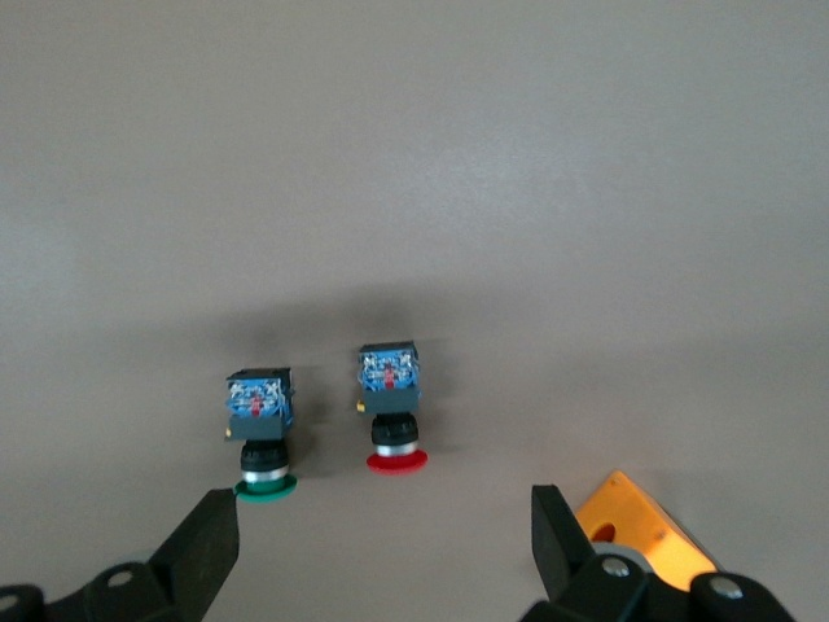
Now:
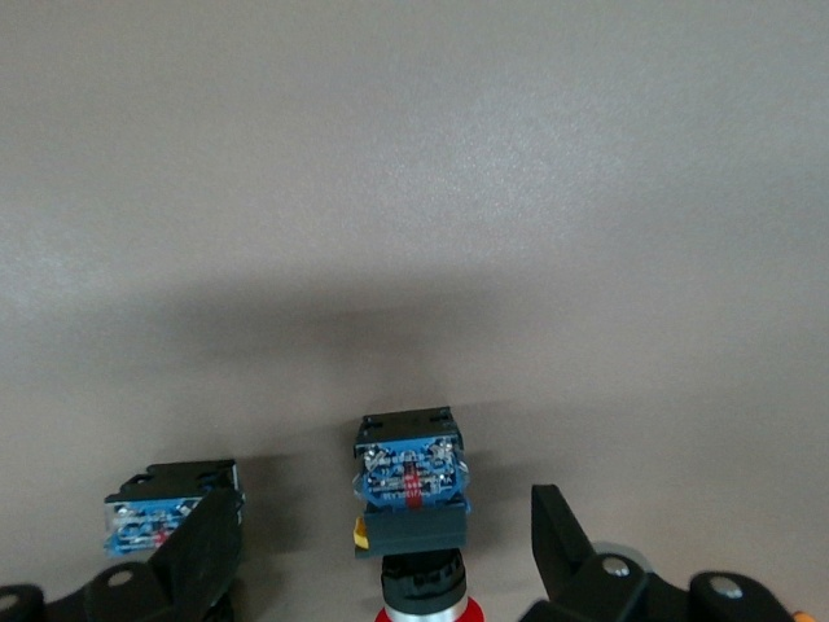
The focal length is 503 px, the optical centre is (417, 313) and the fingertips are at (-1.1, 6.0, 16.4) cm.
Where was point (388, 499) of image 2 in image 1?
[375, 383]
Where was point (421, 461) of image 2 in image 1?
[393, 363]
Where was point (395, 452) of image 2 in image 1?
[380, 358]
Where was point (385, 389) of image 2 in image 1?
[377, 331]
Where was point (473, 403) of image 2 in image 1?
[427, 339]
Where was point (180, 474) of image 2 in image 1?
[262, 371]
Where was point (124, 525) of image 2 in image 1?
[235, 393]
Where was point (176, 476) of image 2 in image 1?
[260, 371]
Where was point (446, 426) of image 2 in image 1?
[408, 347]
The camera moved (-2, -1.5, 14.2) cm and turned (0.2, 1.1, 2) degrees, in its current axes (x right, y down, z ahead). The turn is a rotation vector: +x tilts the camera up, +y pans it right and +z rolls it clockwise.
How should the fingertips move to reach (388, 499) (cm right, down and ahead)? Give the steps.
Match in image 1: (375, 383)
Lens distortion: small
With the camera's turn undone = (375, 383) rotated by (-0.2, -1.1, -2) degrees = (368, 387)
Parallax in y = 387 - 499 = -112 px
Pixels from centre = 387 - 313 = 74 px
Depth = (focal length * move down - pixels from centre * move ahead) / parallax = (503 * (-1.5) - 74 * 14.2) / (-112) = (-754.5 - 1050.8) / (-112) = -1805.3 / (-112) = 16.1 cm
Right of the camera = (x - centre x) * depth / focal length = (388 - 417) * 16.1 / 503 = -0.9 cm
Down from the camera = (y - centre y) * depth / focal length = (499 - 313) * 16.1 / 503 = 6.0 cm
Offset = (right, down, depth) - fingertips = (-0.9, 6.0, 16.1) - (-1.1, 6.0, 16.4) = (0.2, 0.0, -0.3) cm
If I closed now, would that point be between the fingertips? yes
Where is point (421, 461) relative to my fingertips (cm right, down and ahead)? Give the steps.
Match in image 1: (393, 363)
Lens distortion: small
With the camera's turn undone = (393, 363) rotated by (-0.2, -1.1, -2) degrees = (385, 366)
Parallax in y = 366 - 461 = -95 px
Pixels from centre = 366 - 313 = 53 px
Depth = (focal length * move down - pixels from centre * move ahead) / parallax = (503 * (-1.5) - 53 * 14.2) / (-95) = (-754.5 - 752.6) / (-95) = -1507.1 / (-95) = 15.9 cm
Right of the camera = (x - centre x) * depth / focal length = (421 - 417) * 15.9 / 503 = 0.1 cm
Down from the camera = (y - centre y) * depth / focal length = (461 - 313) * 15.9 / 503 = 4.7 cm
Offset = (right, down, depth) - fingertips = (0.1, 4.7, 15.9) - (-1.1, 6.0, 16.4) = (1.2, -1.3, -0.5) cm
If I closed now, would that point be between the fingertips? maybe
